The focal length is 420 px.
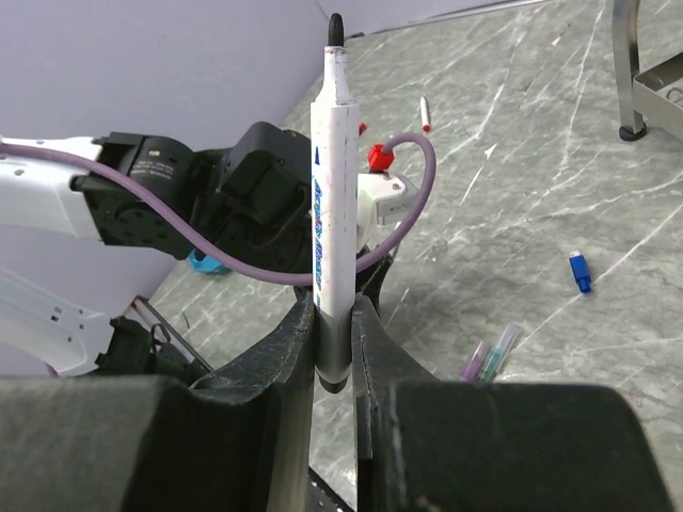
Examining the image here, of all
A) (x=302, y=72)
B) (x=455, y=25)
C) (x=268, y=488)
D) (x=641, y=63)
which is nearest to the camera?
(x=268, y=488)

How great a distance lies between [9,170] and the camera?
0.275 meters

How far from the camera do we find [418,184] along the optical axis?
556 mm

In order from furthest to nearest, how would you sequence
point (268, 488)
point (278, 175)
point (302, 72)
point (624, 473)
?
point (302, 72)
point (278, 175)
point (268, 488)
point (624, 473)

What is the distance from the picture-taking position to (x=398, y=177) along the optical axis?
1.176 ft

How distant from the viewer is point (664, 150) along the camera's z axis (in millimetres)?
397

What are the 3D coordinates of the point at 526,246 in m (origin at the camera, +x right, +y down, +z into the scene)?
(0.179, -0.007, 0.422)

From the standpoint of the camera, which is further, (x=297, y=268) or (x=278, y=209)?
(x=297, y=268)

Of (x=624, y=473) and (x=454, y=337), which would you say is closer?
(x=624, y=473)

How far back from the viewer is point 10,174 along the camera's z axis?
273 mm

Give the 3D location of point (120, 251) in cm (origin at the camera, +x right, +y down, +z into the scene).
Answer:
(-42.1, -0.5, 76.4)

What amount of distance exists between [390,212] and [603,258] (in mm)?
201

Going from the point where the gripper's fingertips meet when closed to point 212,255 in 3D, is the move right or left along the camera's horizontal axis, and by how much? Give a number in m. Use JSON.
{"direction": "left", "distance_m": 0.085}

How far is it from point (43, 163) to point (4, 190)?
29 mm

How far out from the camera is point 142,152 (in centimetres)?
30.1

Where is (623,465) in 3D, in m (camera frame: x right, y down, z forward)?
(0.020, 0.015, 0.030)

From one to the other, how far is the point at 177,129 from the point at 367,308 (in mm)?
768

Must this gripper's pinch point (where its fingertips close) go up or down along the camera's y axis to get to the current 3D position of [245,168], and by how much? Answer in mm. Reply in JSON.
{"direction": "up", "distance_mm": 76}

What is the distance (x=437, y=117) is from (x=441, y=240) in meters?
0.225

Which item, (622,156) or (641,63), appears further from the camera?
(641,63)

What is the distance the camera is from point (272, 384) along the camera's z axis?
0.072 m

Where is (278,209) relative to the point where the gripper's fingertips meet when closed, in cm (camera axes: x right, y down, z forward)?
(-4.6, -5.0, 15.0)

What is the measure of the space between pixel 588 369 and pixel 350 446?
226mm

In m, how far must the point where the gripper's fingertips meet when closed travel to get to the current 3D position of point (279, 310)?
0.435

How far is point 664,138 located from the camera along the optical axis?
40.4 centimetres

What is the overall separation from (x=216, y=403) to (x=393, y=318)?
42.9 cm

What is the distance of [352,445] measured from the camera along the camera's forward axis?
407 millimetres
